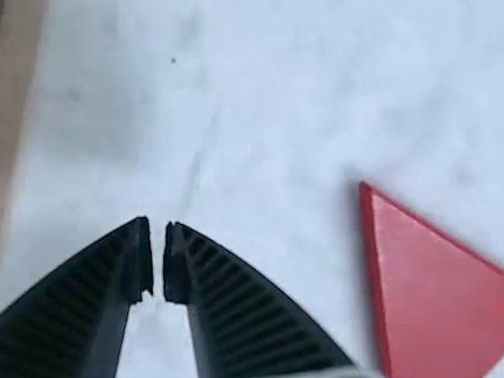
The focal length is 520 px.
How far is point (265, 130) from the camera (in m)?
0.14
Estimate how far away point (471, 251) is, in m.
0.14
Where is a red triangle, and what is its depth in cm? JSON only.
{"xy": [436, 309], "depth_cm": 15.0}
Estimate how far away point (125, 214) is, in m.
0.15
